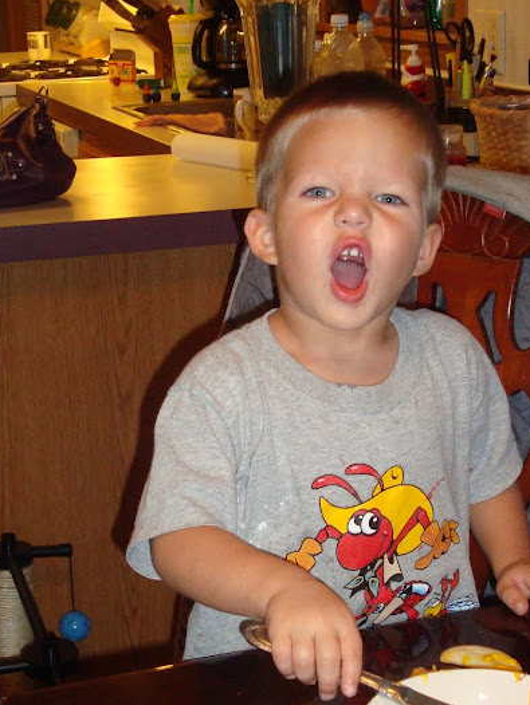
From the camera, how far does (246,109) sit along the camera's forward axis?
274 centimetres

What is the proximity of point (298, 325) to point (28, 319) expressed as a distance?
1014mm

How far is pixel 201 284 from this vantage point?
7.21 ft

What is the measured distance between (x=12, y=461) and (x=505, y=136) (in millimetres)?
1014

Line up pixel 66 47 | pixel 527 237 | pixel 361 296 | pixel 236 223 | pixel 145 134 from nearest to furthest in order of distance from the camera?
1. pixel 361 296
2. pixel 527 237
3. pixel 236 223
4. pixel 145 134
5. pixel 66 47

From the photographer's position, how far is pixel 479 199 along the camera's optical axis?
143 cm

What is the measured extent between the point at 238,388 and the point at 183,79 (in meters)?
2.77

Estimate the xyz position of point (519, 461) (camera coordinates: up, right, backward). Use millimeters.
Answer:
(-114, 266, -1273)

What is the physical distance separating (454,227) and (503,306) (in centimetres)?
12

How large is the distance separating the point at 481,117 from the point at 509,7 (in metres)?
0.65

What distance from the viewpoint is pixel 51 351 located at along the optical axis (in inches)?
84.4

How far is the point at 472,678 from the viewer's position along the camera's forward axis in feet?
2.51

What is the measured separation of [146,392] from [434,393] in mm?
1061

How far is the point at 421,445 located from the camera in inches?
46.9

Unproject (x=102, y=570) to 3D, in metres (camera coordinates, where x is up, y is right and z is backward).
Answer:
(-0.40, -0.30, -2.26)

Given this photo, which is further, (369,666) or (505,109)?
(505,109)

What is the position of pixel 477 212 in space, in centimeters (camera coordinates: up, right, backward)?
(16, 25, -143)

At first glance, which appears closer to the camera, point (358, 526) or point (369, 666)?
point (369, 666)

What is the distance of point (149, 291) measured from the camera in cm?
218

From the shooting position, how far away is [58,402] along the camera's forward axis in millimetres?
2167

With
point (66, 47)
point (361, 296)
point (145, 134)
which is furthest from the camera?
point (66, 47)

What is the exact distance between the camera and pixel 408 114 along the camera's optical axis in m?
1.15

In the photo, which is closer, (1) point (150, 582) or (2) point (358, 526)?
(2) point (358, 526)
